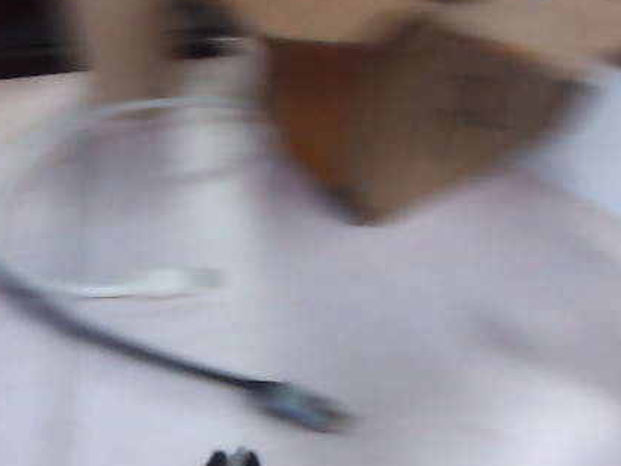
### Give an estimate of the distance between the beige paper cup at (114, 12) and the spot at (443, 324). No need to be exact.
0.23 m.

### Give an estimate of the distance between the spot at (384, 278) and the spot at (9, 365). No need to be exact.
0.16 m.

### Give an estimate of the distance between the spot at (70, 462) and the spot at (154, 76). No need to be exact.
0.23 m.

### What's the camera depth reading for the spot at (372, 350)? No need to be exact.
0.28 m.

